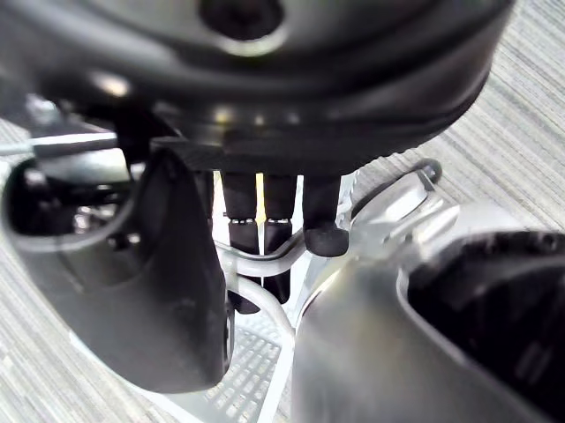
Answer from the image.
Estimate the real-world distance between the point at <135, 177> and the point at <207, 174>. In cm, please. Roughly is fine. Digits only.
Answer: 7
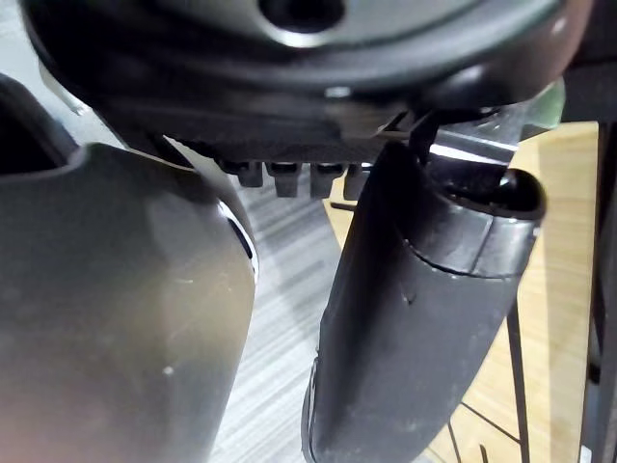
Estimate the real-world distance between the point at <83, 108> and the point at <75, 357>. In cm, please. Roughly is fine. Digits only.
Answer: 9
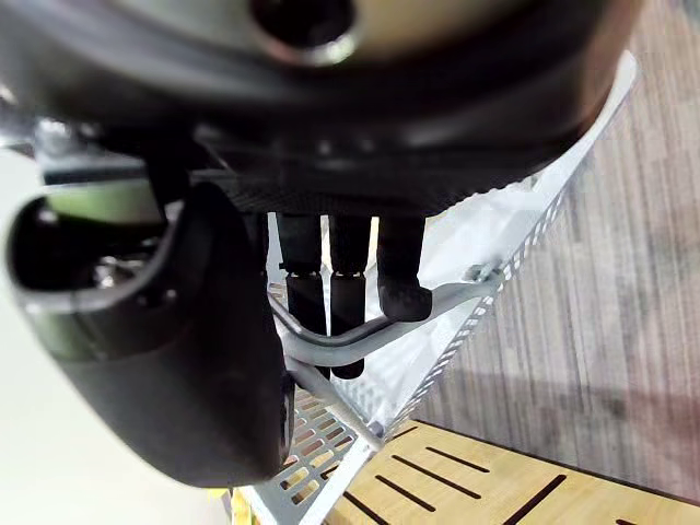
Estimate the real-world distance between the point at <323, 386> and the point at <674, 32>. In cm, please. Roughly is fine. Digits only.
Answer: 89
